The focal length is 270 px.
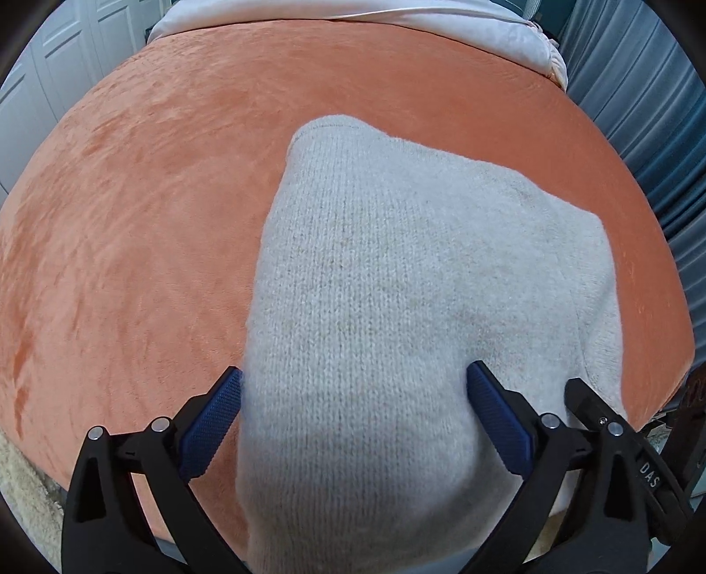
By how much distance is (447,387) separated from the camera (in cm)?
11.0

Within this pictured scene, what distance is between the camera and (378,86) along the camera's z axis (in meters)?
0.303

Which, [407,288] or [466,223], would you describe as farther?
[466,223]

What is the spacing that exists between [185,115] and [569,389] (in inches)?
18.03

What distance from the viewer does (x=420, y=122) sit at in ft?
0.915

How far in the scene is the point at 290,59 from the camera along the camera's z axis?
32.1 centimetres

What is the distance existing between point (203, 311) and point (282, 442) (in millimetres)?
106

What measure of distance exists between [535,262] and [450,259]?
0.084 meters

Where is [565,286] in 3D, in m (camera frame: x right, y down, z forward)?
(0.167, -0.003, 0.165)

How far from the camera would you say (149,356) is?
0.138m

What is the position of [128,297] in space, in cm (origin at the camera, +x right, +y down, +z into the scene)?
(-16.3, 0.6, 14.9)

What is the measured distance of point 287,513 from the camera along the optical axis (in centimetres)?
7.8

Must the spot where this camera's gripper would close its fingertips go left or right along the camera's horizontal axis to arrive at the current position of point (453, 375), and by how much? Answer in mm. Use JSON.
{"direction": "right", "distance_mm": 47}

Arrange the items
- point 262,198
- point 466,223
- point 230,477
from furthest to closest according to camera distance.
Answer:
point 262,198 > point 466,223 > point 230,477

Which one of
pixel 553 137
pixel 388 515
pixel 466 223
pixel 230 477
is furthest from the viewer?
pixel 553 137

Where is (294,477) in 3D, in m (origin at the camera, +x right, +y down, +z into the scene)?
(-0.022, 0.072, 0.084)

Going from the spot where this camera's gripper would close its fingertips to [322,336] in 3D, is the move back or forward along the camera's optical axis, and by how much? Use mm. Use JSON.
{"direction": "back", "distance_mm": 21}

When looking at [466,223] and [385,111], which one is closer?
[466,223]

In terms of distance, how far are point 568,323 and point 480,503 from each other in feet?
0.452

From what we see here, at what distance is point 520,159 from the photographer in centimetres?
29.9

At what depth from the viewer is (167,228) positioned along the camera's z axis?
17.5 cm

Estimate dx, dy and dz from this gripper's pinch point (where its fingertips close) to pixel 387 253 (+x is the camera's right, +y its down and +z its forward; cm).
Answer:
(1.8, -5.3, 0.4)

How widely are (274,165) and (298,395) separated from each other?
0.628 ft

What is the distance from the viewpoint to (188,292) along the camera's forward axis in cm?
16.0

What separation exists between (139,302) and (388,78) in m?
0.432

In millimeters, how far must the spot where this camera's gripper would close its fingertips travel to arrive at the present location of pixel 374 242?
60

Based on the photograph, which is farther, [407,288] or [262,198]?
[262,198]
